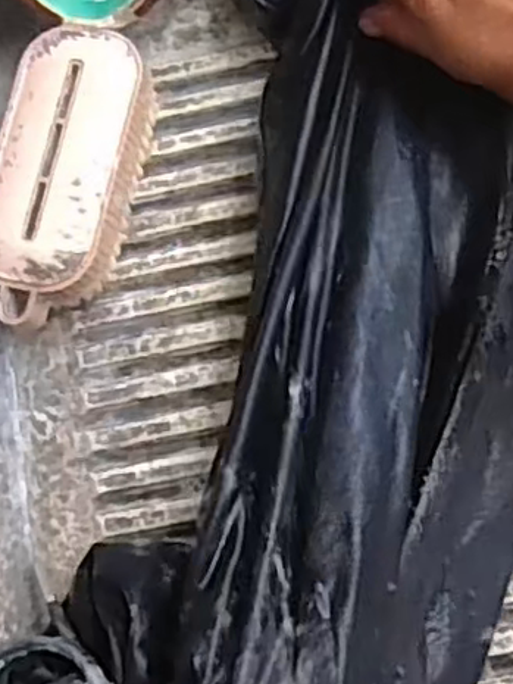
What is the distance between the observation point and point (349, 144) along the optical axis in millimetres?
388

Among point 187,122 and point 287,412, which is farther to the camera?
point 187,122

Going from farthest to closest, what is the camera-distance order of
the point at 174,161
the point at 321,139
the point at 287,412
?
1. the point at 174,161
2. the point at 321,139
3. the point at 287,412

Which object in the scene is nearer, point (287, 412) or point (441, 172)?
point (287, 412)

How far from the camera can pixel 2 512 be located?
0.389 meters

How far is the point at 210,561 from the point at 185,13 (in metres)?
0.265

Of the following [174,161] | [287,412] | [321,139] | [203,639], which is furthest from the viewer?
[174,161]

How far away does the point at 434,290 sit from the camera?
1.210 feet

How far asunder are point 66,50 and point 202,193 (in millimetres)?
84

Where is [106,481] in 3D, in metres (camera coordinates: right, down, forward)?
(-0.064, 0.060, 0.394)

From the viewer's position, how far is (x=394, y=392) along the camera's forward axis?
340mm

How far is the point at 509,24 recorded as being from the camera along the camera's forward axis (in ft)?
1.130

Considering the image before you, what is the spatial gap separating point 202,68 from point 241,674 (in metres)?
0.270

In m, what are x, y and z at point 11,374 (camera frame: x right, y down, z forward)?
(-0.109, 0.014, 0.409)

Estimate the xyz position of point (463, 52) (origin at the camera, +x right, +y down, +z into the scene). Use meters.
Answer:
(0.083, -0.117, 0.361)

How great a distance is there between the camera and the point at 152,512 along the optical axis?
38.9 centimetres

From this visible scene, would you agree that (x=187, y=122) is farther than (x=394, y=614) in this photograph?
Yes

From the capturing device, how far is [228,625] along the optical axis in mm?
306

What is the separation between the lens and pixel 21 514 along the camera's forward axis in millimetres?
395

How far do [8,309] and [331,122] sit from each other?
15.5 cm

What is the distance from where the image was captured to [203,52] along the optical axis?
432 millimetres

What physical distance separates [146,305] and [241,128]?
9.4cm

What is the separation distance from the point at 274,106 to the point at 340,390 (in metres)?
0.130
